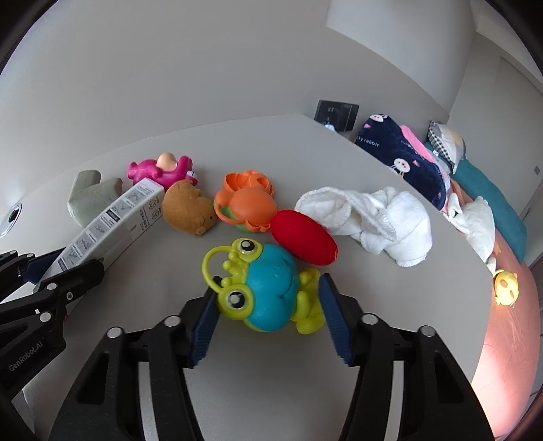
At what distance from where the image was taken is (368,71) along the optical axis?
0.404 metres

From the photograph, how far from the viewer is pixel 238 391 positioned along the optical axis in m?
0.091

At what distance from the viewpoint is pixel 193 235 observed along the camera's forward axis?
15.6 centimetres

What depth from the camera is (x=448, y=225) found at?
0.232m

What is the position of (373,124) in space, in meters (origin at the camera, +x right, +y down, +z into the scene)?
(0.274, -0.278, 0.463)

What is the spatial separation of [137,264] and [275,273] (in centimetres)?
10.4

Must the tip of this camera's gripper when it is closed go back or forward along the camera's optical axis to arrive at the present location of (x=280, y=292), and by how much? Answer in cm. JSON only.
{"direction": "back", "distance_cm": 2.5}

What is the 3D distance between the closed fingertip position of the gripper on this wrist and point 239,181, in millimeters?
97

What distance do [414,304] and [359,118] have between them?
0.576 meters

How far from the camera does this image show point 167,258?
0.457 ft

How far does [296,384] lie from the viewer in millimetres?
98

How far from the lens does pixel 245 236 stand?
163 millimetres

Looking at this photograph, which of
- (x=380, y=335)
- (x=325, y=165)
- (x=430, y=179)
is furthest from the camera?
(x=430, y=179)

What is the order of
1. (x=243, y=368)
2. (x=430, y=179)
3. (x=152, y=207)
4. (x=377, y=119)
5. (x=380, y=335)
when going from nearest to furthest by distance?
1. (x=380, y=335)
2. (x=243, y=368)
3. (x=152, y=207)
4. (x=430, y=179)
5. (x=377, y=119)

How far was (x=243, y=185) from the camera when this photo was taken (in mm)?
178

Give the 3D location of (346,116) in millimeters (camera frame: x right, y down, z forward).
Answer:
(203, -302, 482)

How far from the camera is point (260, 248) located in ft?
0.398

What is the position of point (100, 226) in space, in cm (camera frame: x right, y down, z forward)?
(-12.3, -0.1, 11.4)

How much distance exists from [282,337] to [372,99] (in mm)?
682

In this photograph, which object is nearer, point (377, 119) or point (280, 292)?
point (280, 292)

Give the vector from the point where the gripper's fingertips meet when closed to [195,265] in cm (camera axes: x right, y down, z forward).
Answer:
(-5.5, -1.0, 1.1)

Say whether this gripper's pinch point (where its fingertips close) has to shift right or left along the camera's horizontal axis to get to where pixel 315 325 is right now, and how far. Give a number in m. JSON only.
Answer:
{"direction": "right", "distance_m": 0.025}

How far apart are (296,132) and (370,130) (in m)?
0.280

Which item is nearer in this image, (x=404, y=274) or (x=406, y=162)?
(x=404, y=274)

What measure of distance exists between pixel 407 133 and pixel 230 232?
580 millimetres

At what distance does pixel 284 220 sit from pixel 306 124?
31.2cm

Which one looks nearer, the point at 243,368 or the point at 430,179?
the point at 243,368
